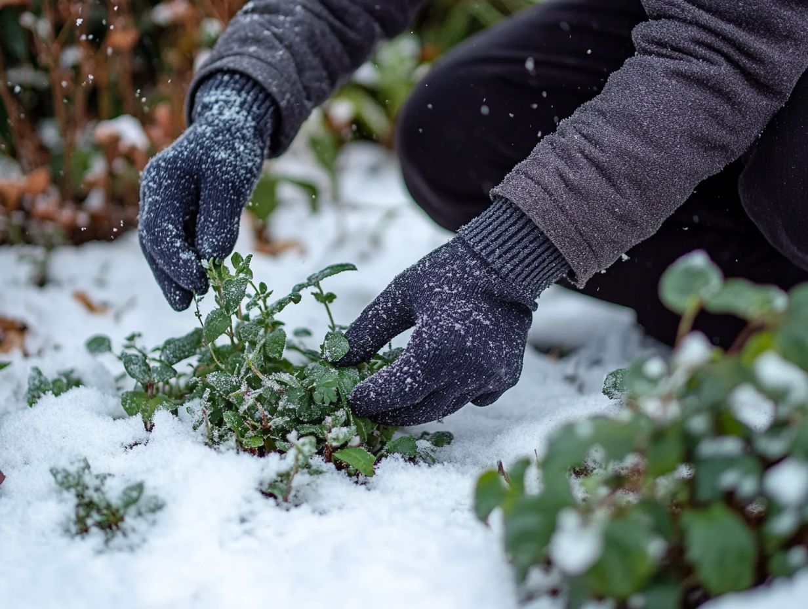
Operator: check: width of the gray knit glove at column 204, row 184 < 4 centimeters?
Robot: No.
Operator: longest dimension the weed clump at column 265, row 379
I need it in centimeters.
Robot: Approximately 29.0 centimeters.
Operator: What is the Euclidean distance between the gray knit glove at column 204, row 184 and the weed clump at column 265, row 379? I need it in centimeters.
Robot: Approximately 21.4 centimeters.
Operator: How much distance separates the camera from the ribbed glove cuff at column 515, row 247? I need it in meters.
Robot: Approximately 0.843 meters.
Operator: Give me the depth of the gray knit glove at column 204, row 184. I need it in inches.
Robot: Approximately 37.7 inches.
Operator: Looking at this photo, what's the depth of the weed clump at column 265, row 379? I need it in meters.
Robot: Approximately 0.839 meters.
